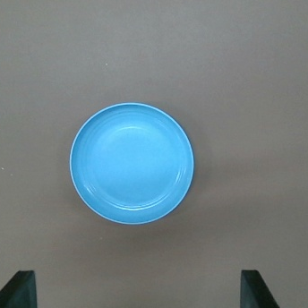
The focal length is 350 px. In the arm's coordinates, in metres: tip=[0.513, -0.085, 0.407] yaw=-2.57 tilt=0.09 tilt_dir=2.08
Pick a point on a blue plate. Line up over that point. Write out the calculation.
Blue plate: at (132, 164)
Where the gripper would land: (156, 141)
Gap right in the image ≈ -0.040 m
Gap up in the image ≈ -0.037 m
Image right, in the arm's axes = (cos(yaw), sin(yaw)) = (cos(-2.57), sin(-2.57)) = (-0.841, -0.541)
Image up, in the arm's axes = (-sin(yaw), cos(yaw)) = (0.541, -0.841)
Move = gap right × image right + gap up × image up = -0.040 × (-0.841, -0.541) + (-0.037) × (0.541, -0.841) = (0.014, 0.053) m
Goal = tip + move = (0.513, -0.085) + (0.014, 0.053) = (0.527, -0.032) m
Distance to move = √(0.014² + 0.053²) = 0.055 m
Lined up to begin with (within 0.02 m)? 0.055 ≥ 0.02, so no
